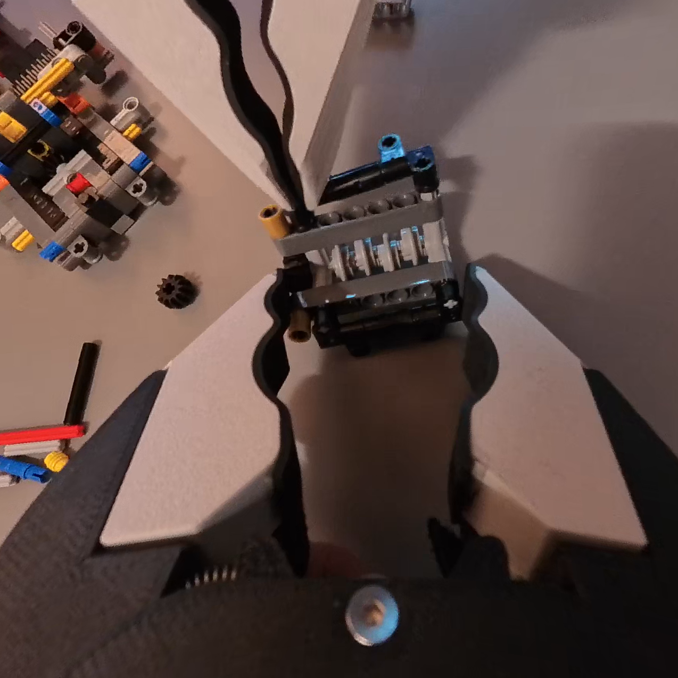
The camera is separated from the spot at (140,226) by 7.4 inches.
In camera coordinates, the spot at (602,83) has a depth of 5.9 inches.
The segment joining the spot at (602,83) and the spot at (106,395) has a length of 8.8 inches.
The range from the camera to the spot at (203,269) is 6.9 inches.
